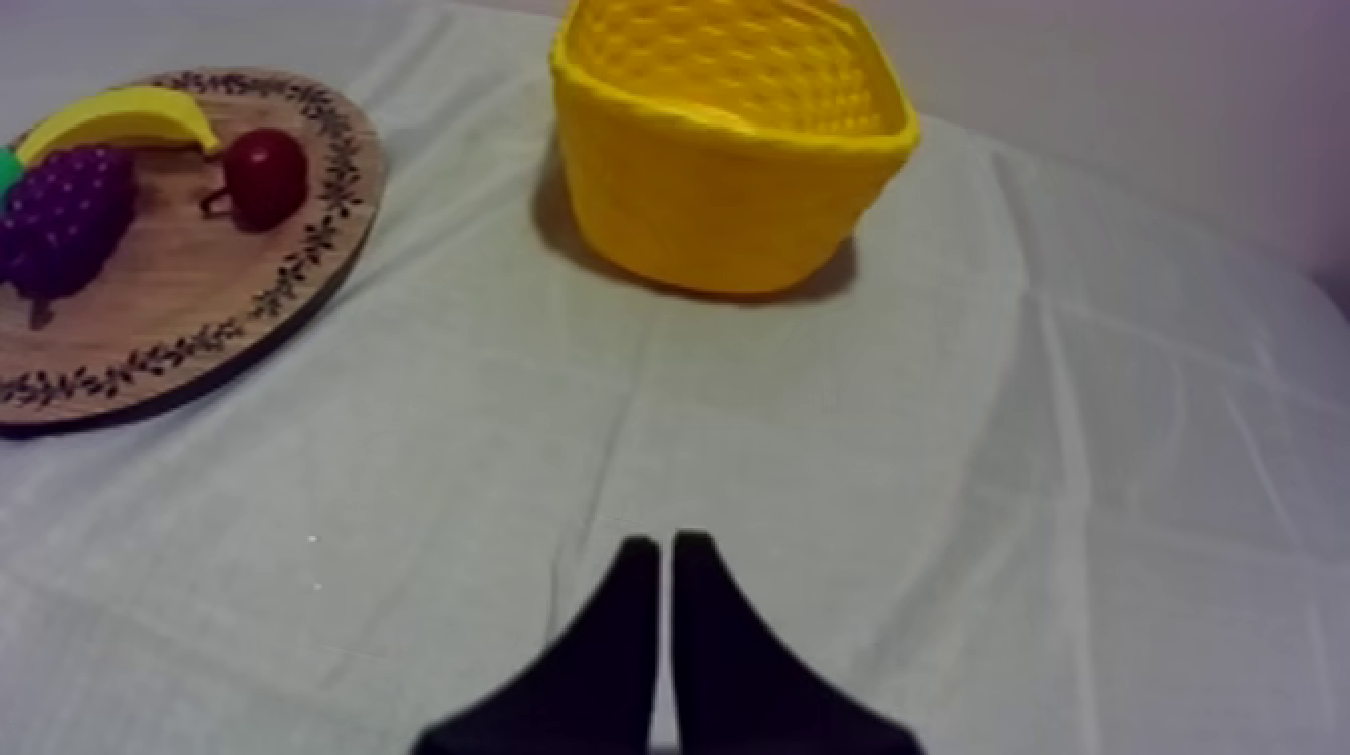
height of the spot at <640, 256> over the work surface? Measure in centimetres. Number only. 1.6
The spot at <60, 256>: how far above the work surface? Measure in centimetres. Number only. 2.4
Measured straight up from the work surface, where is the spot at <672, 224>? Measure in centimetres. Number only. 4.4
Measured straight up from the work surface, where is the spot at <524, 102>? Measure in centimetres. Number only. 0.0
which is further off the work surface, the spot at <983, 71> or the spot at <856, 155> spot at <856, 155>
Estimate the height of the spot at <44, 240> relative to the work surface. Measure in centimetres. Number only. 3.4
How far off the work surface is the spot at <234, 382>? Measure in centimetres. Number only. 0.0
